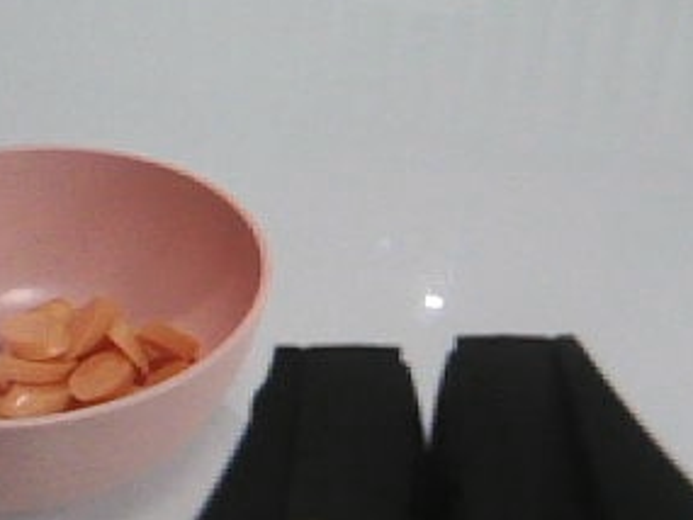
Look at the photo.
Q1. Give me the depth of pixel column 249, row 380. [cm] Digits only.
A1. 40.2

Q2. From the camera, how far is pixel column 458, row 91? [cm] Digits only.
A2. 59.7

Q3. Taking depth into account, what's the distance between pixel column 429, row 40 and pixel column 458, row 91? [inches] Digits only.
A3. 2.4

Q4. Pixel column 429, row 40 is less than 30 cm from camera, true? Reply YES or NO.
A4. NO

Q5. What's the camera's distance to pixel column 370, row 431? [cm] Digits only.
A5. 10.9

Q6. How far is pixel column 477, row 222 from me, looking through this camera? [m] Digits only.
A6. 0.494

